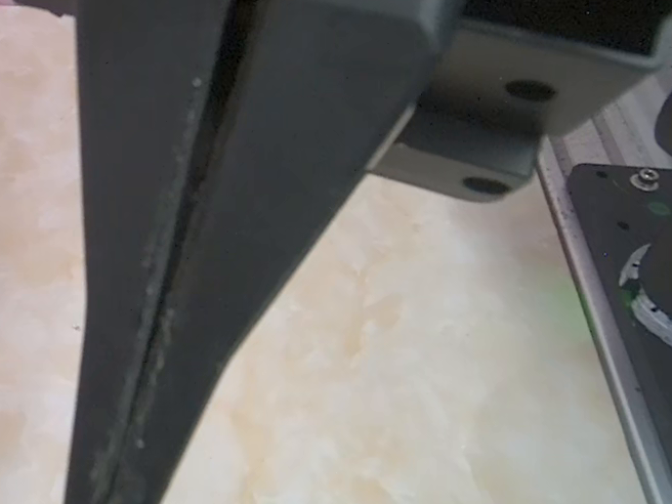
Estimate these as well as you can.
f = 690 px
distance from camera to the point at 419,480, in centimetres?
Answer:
34.8 centimetres
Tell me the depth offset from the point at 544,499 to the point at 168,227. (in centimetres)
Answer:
-27.0 centimetres
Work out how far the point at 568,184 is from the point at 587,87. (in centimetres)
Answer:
38.5 centimetres
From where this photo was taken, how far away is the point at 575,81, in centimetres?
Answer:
11.6 centimetres
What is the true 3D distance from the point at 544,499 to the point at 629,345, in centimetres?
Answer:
9.6 centimetres
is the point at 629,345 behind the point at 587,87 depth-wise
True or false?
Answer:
true
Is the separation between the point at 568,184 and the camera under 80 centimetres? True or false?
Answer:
true
